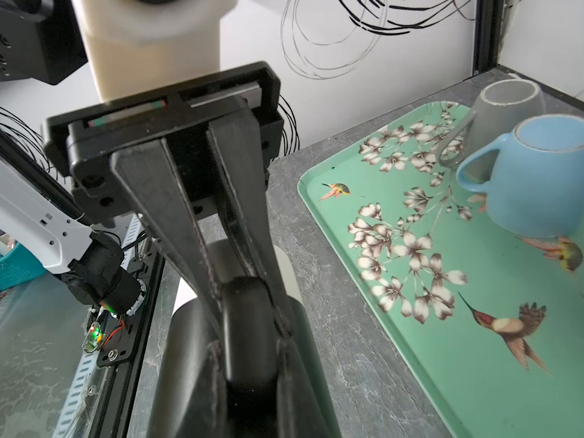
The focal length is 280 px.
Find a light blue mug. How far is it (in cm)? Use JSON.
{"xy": [541, 185], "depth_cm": 27.9}
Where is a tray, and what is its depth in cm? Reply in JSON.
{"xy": [568, 413], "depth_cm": 22.4}
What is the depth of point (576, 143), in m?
0.257
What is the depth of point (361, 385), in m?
0.294
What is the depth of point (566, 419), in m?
0.222
